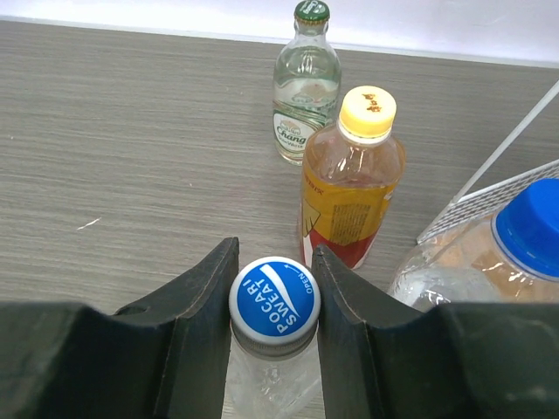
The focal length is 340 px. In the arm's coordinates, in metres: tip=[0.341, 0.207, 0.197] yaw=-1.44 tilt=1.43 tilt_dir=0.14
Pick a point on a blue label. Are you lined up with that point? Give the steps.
Blue label: pixel (276, 292)
Spot straight below the gripper: (284, 337)
Error right in the image ≈ 0.003 m
Error up in the image ≈ -0.030 m (measured parallel to the ground, though from here the point appears above the landing spot)
Image right, in the arm's axes = (cos(yaw), sin(yaw)) = (cos(-1.44), sin(-1.44)) = (0.130, -0.991)
Image up, in the arm's axes = (-sin(yaw), cos(yaw)) = (0.991, 0.130)
Move = error right × image right + error up × image up = 0.003 × (0.130, -0.991) + (-0.030) × (0.991, 0.130) = (-0.029, -0.007) m
Goal = tip + move = (0.341, 0.207) + (-0.029, -0.007) = (0.312, 0.200) m
Length of the move = √((-0.029)² + (-0.007)²) = 0.030 m
Lined up (within 0.02 m)? 0.030 ≥ 0.02, so no
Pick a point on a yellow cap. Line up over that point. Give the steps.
Yellow cap: pixel (368, 113)
Spot straight below the gripper: (284, 337)
Error right in the image ≈ 0.051 m
Error up in the image ≈ 0.079 m
Image right, in the arm's axes = (cos(yaw), sin(yaw)) = (cos(-1.44), sin(-1.44)) = (0.130, -0.991)
Image up, in the arm's axes = (-sin(yaw), cos(yaw)) = (0.991, 0.130)
Move = error right × image right + error up × image up = 0.051 × (0.130, -0.991) + 0.079 × (0.991, 0.130) = (0.085, -0.040) m
Goal = tip + move = (0.341, 0.207) + (0.085, -0.040) = (0.426, 0.167) m
Length of the move = √(0.085² + (-0.040)²) = 0.094 m
Lined up already (within 0.02 m)? 0.094 ≥ 0.02, so no
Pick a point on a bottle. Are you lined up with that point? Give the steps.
Bottle: pixel (307, 72)
Spot straight below the gripper: (284, 337)
Error right in the image ≈ 0.023 m
Error up in the image ≈ 0.194 m
Image right, in the arm's axes = (cos(yaw), sin(yaw)) = (cos(-1.44), sin(-1.44)) = (0.130, -0.991)
Image up, in the arm's axes = (-sin(yaw), cos(yaw)) = (0.991, 0.130)
Move = error right × image right + error up × image up = 0.023 × (0.130, -0.991) + 0.194 × (0.991, 0.130) = (0.195, 0.002) m
Goal = tip + move = (0.341, 0.207) + (0.195, 0.002) = (0.536, 0.209) m
Length of the move = √(0.195² + 0.002²) = 0.195 m
Lined up (within 0.02 m)? 0.195 ≥ 0.02, so no
